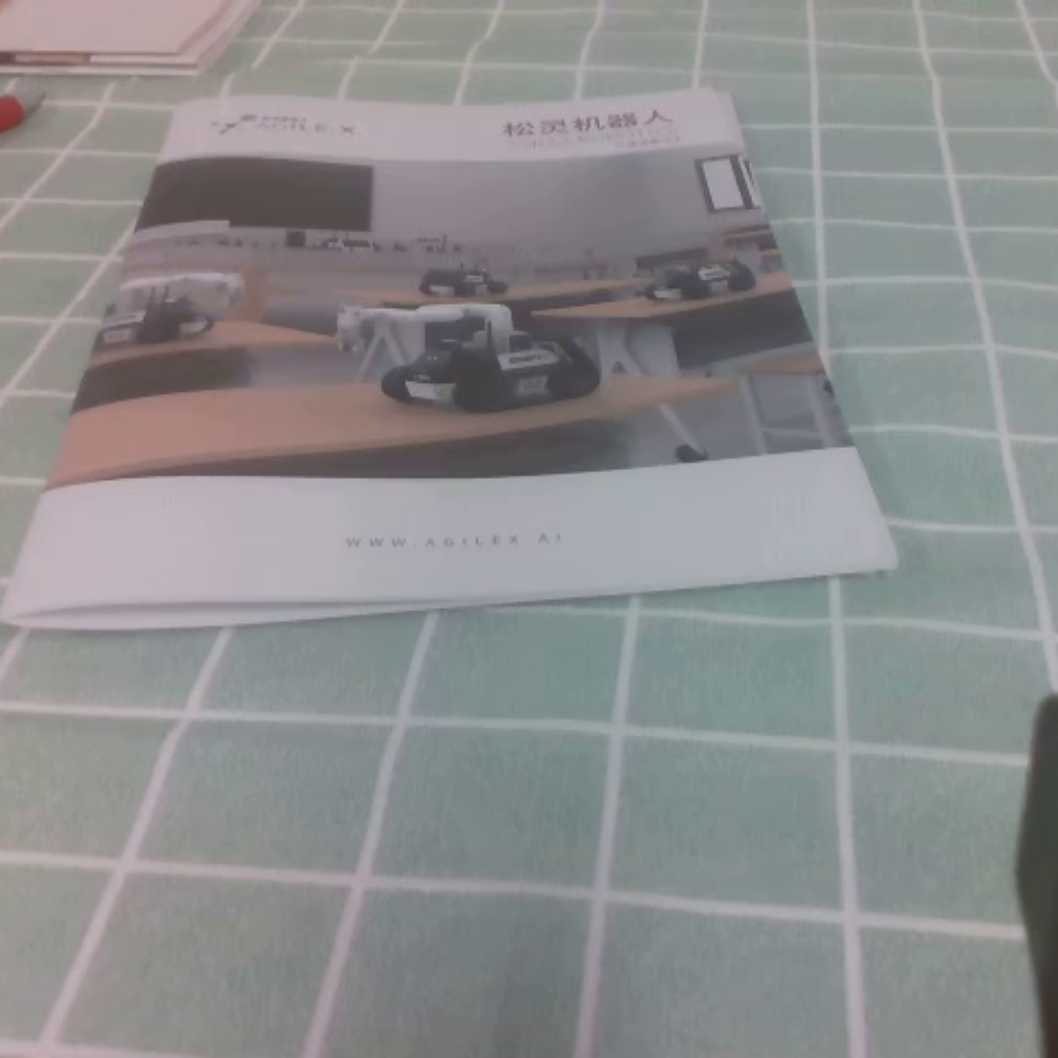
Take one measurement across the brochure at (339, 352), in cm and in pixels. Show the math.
True size ≈ 21.3 cm
Opposite edges: (85, 371), (804, 319)
Apparent size = √((804 - 85)² + (371 - 319)²) = 721 px
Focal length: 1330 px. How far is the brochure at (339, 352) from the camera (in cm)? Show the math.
Depth = focal length × true size / apparent size = 1330 × 21.3 / 721 = 39.3 cm
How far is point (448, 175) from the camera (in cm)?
48.5
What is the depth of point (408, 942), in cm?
25.2
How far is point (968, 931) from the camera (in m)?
0.251
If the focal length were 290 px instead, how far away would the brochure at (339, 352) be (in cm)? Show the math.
Depth = focal length × true size / apparent size = 290 × 21.3 / 721 = 8.6 cm
